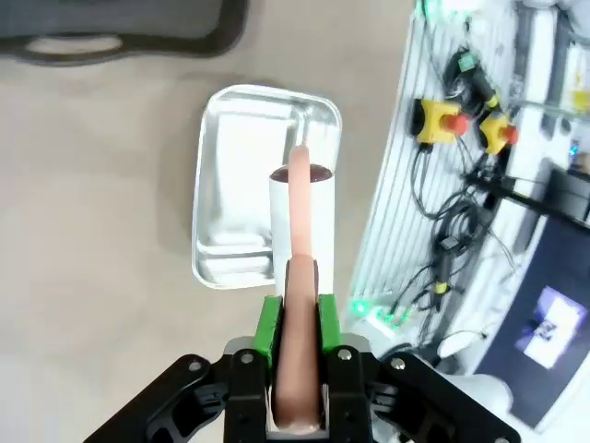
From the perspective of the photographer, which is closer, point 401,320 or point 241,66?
point 241,66

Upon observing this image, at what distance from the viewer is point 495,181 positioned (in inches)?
29.94

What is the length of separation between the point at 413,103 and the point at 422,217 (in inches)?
10.34

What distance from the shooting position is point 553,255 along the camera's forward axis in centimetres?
73.5

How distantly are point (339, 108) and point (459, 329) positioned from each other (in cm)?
91.9

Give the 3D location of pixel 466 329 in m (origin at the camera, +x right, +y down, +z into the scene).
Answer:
(0.589, 0.349, 1.002)

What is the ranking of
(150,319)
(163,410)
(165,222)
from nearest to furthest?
(163,410) → (165,222) → (150,319)

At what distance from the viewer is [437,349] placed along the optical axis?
1.014 meters

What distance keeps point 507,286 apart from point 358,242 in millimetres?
923

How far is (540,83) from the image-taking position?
71.1 centimetres

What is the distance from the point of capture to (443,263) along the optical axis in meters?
0.763

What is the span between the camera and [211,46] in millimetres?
252

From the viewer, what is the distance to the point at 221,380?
101 mm

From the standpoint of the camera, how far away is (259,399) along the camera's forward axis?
0.087 m

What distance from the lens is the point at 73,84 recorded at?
226 millimetres

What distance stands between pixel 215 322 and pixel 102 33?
341 millimetres

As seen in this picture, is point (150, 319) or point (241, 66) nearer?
point (241, 66)

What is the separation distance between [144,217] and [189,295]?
0.357 ft

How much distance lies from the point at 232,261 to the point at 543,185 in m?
1.082

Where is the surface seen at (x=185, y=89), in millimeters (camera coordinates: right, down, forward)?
(-99, -124, 276)

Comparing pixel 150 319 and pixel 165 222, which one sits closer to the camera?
pixel 165 222

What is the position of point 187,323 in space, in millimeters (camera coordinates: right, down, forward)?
(-129, 117, 379)

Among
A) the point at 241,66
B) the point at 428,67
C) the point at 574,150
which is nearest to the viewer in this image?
the point at 241,66
